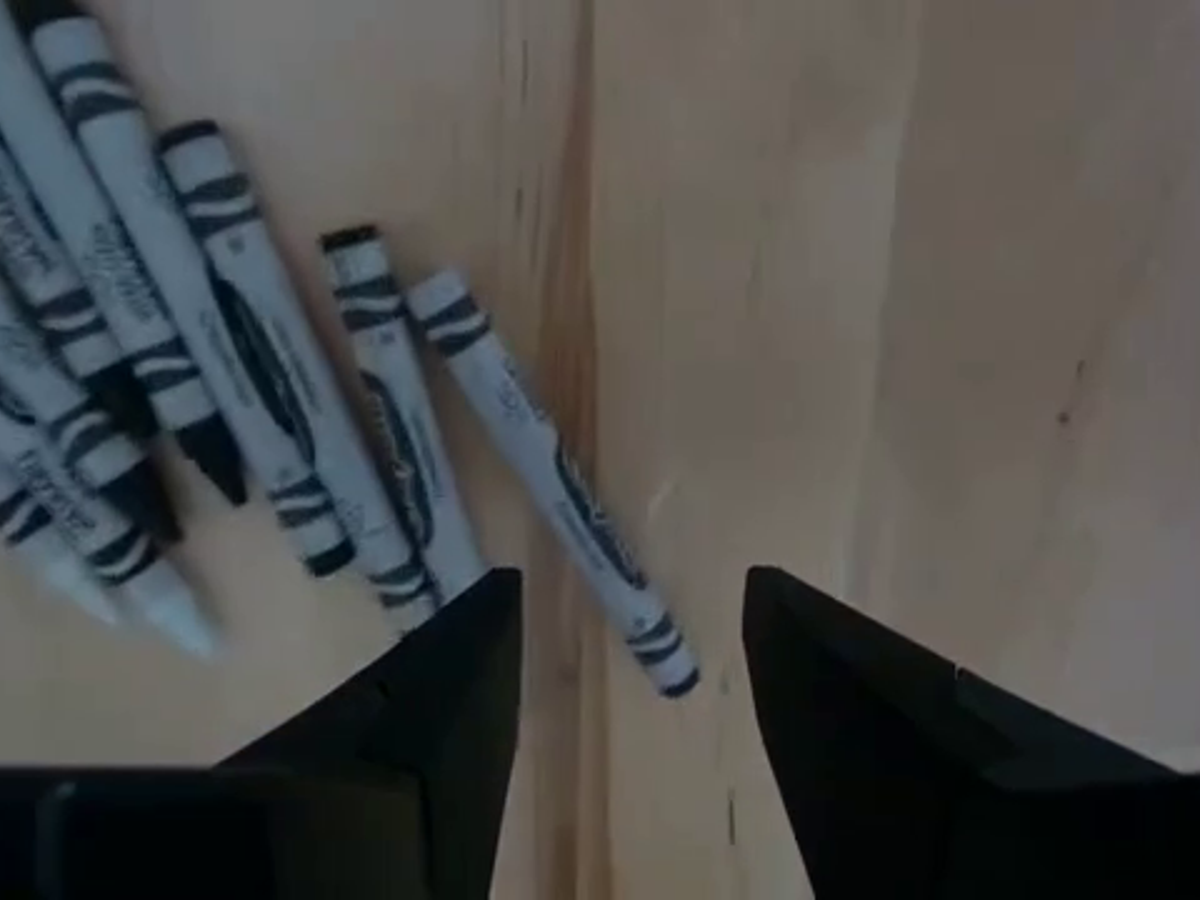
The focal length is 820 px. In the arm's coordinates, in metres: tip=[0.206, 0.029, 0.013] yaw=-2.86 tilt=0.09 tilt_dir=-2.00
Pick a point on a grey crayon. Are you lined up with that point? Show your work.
Grey crayon: at (458, 328)
Spot straight below the gripper: (622, 534)
Error right in the picture ≈ -0.025 m
Error up in the picture ≈ 0.033 m
Picture right, in the arm's axes = (cos(yaw), sin(yaw)) = (cos(-2.86), sin(-2.86)) = (-0.961, -0.278)
Picture up, in the arm's axes = (-sin(yaw), cos(yaw)) = (0.278, -0.961)
Move = error right * picture right + error up * picture up = -0.025 * (-0.961, -0.278) + 0.033 * (0.278, -0.961) = (0.033, -0.025) m
Target = tip + move = (0.206, 0.029) + (0.033, -0.025) = (0.239, 0.004) m
Length of the move = sqrt(0.033^2 + (-0.025)^2) = 0.041 m
Lined up (within 0.02 m)? 0.041 >= 0.02, so no
